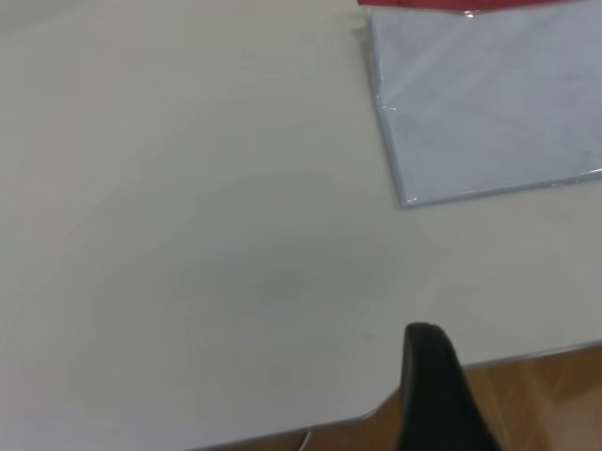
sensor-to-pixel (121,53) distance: 62.3 cm
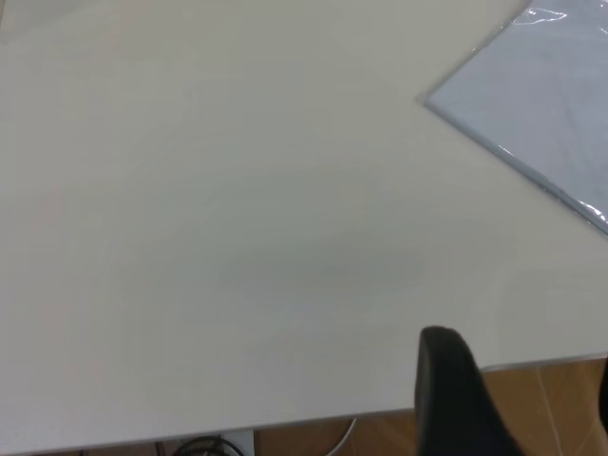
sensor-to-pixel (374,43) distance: 60.5 cm
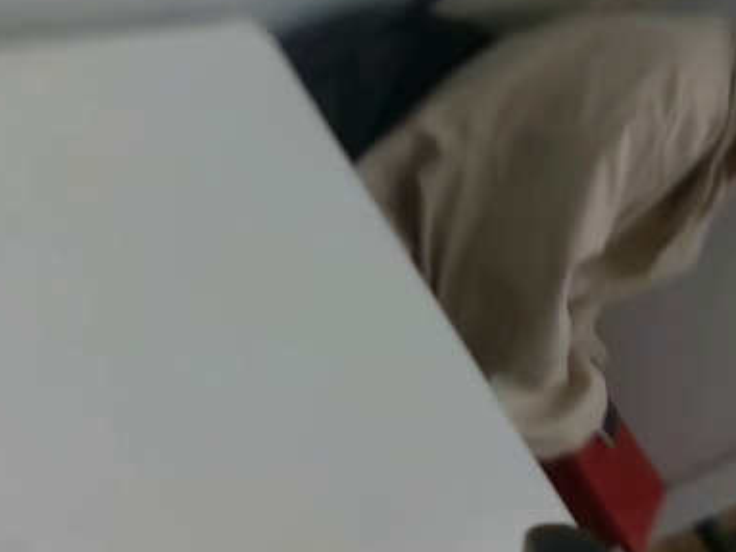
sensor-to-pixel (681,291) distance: 163.9 cm
